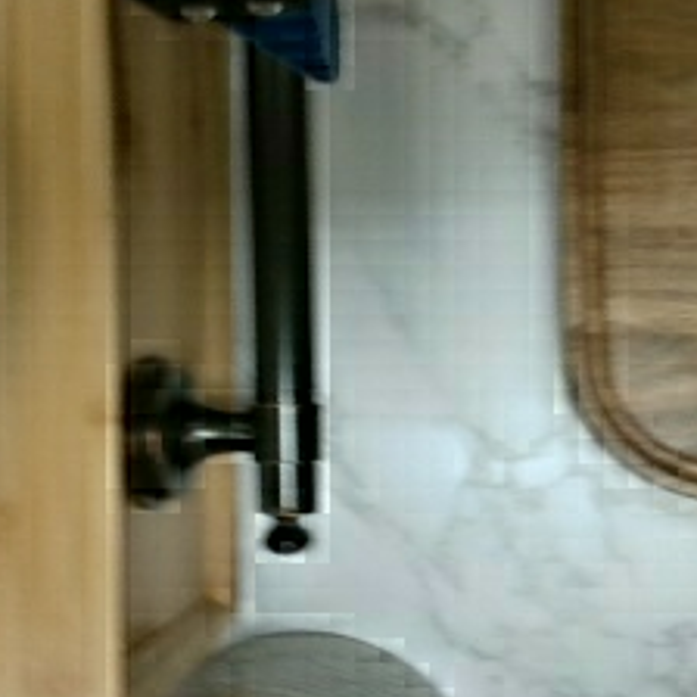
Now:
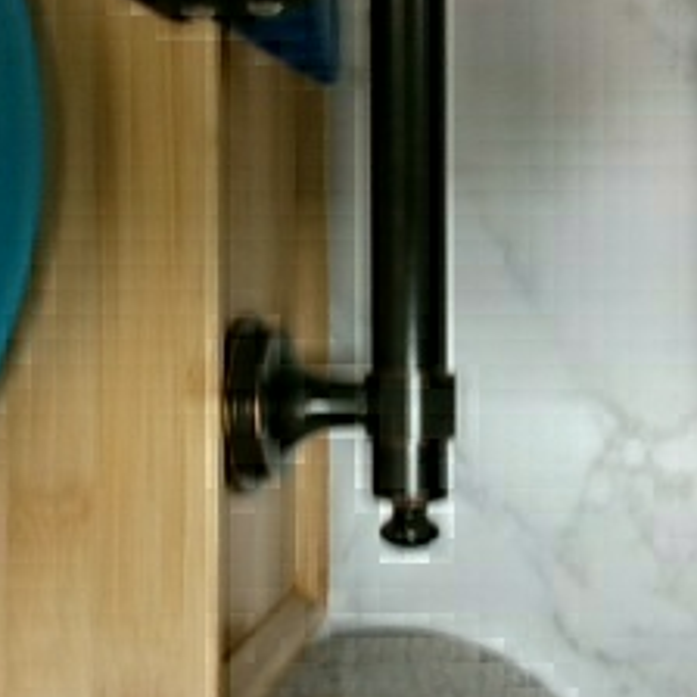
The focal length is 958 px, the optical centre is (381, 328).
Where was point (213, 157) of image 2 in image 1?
[110, 237]
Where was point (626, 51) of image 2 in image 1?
[483, 132]
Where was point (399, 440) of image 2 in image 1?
[274, 462]
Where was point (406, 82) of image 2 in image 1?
[277, 170]
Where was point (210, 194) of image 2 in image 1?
[107, 267]
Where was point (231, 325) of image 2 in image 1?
[132, 364]
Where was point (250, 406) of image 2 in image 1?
[149, 433]
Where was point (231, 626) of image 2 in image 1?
[133, 625]
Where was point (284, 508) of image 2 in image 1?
[190, 526]
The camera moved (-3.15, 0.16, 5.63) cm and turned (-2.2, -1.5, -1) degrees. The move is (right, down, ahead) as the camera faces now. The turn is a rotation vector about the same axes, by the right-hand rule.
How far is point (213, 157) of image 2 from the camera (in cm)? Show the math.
Match in image 1: (110, 237)
Lens distortion: small
With the camera's turn undone = (110, 237) rotated by (2.2, 1.5, 1) degrees = (138, 196)
Parallax in x = 138 - 213 = -75 px
Pixels from centre = 138 - 381 = -243 px
Depth = (focal length * move right - pixels from centre * move ahead) / parallax = (958 * (-3.15) - (-243) * 5.63) / (-75) = (-3017.7 - (-1368.09)) / (-75) = -1649.61 / (-75) = 22.0 cm
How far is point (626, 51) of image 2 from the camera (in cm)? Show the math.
Match in image 1: (483, 132)
Lens distortion: small
With the camera's turn undone = (483, 132) rotated by (2.2, 1.5, 1) degrees = (513, 95)
Parallax in x = 513 - 626 = -113 px
Pixels from centre = 513 - 381 = 132 px
Depth = (focal length * move right - pixels from centre * move ahead) / parallax = (958 * (-3.15) - 132 * 5.63) / (-113) = (-3017.7 - 743.16) / (-113) = -3760.86 / (-113) = 33.3 cm
